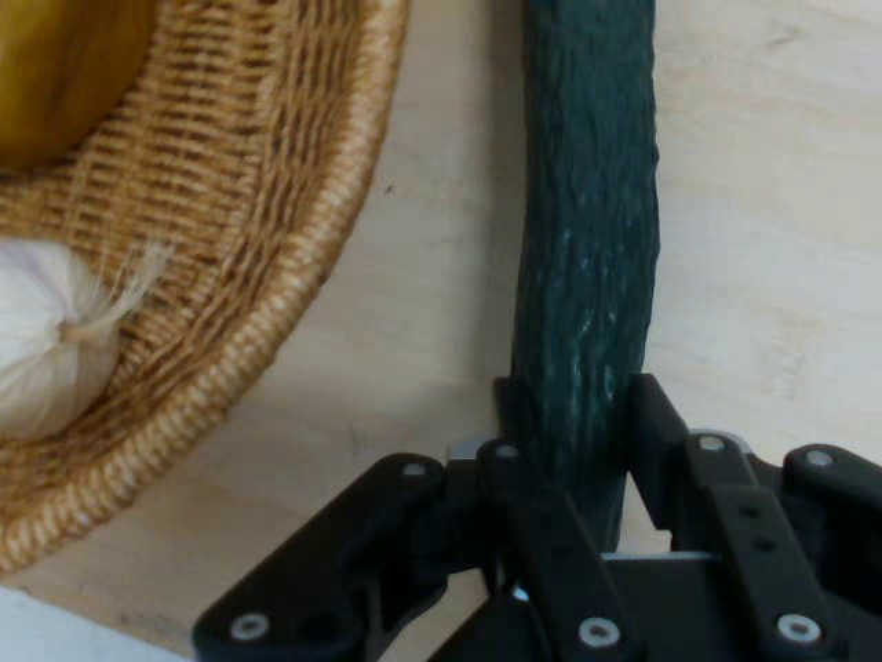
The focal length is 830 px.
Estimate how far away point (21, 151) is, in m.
0.230
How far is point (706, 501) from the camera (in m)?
0.123
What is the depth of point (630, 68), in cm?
19.3
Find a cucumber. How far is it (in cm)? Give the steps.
Pixel: (586, 282)
Opposite edges: (520, 271), (653, 276)
Span in the image = √((653 − 520)² + (276 − 271)²) = 133 px
Real span ≈ 3.1 cm
Depth = focal length × real span ÷ span in the image = 830 × 3.1 ÷ 133 = 19.3 cm
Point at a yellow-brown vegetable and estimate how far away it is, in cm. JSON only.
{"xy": [72, 54], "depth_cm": 21.7}
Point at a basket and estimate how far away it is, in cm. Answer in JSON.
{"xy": [237, 152], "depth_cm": 25.1}
